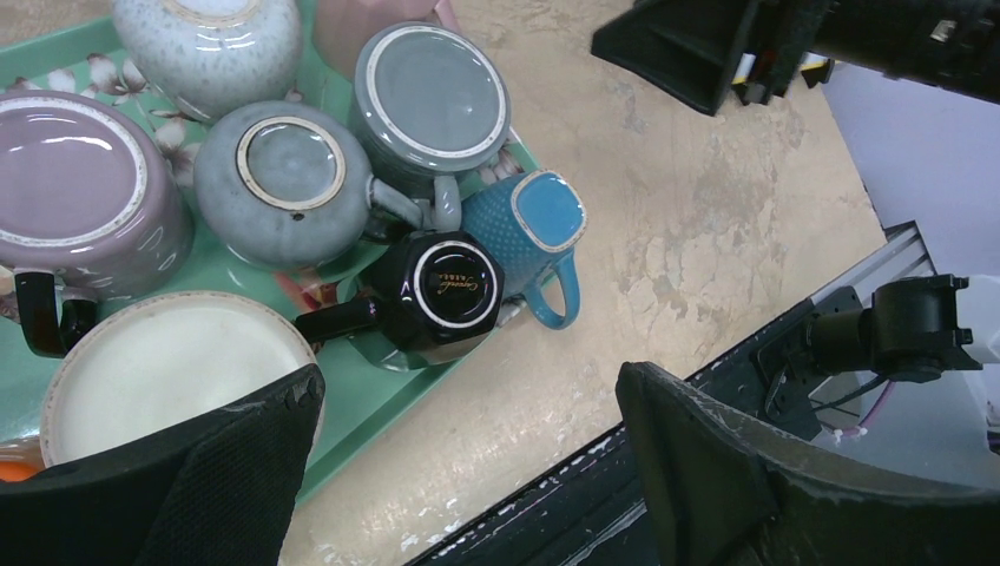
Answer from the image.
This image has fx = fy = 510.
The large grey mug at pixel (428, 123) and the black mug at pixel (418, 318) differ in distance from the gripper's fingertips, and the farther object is the large grey mug.
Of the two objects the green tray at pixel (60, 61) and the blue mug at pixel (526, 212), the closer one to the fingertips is the blue mug.
